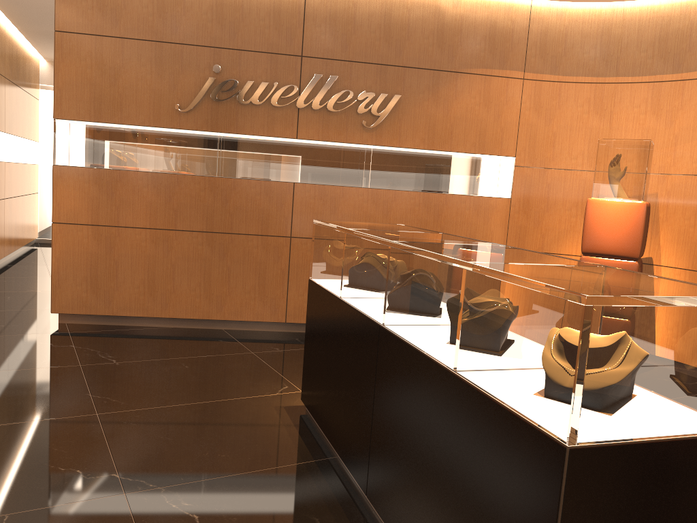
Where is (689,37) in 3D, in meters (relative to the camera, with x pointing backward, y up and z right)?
(-5.32, 1.98, 3.00)

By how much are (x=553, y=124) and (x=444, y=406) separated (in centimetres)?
456

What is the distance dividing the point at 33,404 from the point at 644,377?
3.46 metres

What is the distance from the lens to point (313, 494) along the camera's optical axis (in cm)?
283

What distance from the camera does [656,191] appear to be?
556 cm

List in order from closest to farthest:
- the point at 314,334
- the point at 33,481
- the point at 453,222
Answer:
the point at 33,481
the point at 314,334
the point at 453,222

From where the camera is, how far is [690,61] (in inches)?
209

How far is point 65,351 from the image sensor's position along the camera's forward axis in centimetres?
476

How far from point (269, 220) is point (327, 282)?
2.38 metres

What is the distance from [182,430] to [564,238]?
4172 mm

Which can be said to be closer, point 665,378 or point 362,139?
point 665,378

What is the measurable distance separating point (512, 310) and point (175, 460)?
2.10m

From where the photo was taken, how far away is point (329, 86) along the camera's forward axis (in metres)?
5.54

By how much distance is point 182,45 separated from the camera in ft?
17.7

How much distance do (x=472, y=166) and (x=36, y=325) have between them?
4313mm

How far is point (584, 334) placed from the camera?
144 centimetres

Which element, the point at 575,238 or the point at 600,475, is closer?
the point at 600,475

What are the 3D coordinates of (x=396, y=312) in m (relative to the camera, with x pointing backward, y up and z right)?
(-2.49, -0.21, 0.20)

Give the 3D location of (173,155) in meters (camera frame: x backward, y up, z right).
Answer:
(-5.50, 0.96, -1.60)

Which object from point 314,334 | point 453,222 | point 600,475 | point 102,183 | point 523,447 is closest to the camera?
point 600,475

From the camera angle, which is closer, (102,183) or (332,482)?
(332,482)

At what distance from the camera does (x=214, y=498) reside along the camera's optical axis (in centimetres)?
273

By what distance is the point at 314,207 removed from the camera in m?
5.72
